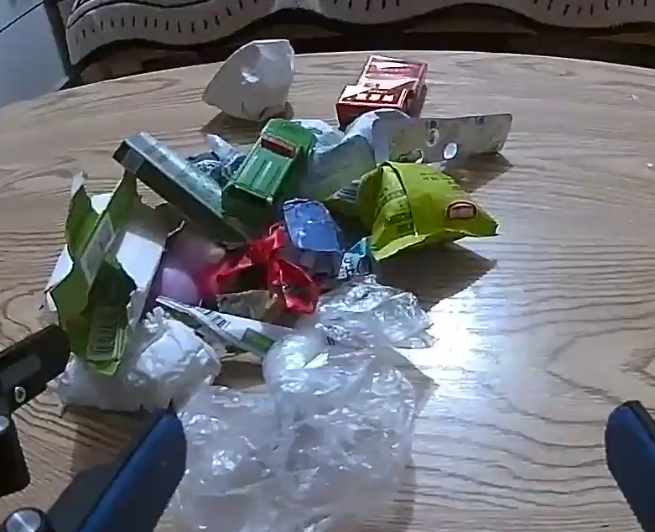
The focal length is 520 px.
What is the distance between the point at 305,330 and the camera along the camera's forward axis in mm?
245

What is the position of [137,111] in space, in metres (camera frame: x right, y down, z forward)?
(-0.210, -0.166, 0.517)

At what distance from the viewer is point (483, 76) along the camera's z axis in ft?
1.517

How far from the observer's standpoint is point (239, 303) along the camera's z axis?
0.271 meters

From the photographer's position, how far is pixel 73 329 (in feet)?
0.734

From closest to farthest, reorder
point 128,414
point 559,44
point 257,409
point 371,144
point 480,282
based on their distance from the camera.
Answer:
point 257,409
point 128,414
point 480,282
point 371,144
point 559,44

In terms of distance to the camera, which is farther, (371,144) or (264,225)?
(371,144)

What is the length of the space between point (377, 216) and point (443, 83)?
245 mm

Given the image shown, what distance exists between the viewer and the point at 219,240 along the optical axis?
0.934 ft

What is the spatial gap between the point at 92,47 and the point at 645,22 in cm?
132.4

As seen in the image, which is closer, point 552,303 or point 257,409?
point 257,409

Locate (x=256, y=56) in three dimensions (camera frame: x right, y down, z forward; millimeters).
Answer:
(-64, -177, 411)

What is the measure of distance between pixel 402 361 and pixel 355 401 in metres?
0.058

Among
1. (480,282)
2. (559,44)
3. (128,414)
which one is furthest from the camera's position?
(559,44)

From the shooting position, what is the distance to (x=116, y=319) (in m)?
0.234

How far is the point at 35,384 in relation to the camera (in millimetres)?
151

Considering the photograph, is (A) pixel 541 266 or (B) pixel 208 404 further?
(A) pixel 541 266

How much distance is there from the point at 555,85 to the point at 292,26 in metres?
0.763

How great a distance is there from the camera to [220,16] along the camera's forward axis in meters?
1.050

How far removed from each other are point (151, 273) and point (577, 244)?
0.250 meters

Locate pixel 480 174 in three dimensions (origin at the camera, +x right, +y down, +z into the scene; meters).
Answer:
(0.108, -0.066, 0.353)

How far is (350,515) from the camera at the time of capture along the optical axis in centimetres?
18.4

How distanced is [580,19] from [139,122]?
36.22 inches
